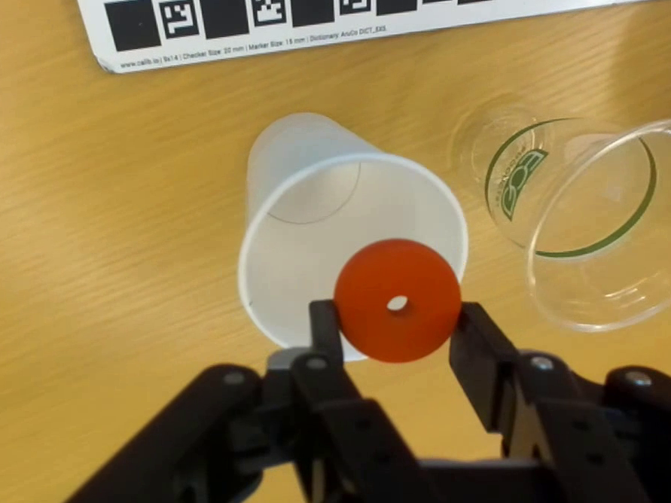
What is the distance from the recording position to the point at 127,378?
0.340 m

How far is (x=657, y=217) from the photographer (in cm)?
27.4

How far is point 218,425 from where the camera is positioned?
10.2cm

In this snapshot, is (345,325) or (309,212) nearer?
(345,325)

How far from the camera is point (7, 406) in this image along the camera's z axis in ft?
1.078

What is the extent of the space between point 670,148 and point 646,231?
0.046 meters

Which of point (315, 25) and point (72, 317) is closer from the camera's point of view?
point (315, 25)

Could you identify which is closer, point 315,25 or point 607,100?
point 315,25

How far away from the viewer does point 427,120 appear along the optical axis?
0.305 m

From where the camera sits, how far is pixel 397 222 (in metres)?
0.256

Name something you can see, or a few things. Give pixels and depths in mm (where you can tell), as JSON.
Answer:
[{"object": "clear cup", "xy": [589, 214]}, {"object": "red-orange ring", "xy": [398, 262]}, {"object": "white cup", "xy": [303, 236], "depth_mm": 295}]

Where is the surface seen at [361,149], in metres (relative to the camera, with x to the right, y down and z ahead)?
(0.009, -0.035, 0.193)

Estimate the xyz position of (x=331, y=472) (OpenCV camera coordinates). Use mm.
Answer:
(-1, 38, 94)

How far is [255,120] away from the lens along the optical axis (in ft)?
0.921

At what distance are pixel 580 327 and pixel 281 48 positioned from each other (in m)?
0.184

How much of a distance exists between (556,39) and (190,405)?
279 mm

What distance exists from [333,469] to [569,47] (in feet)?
0.934

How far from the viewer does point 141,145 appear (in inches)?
10.71
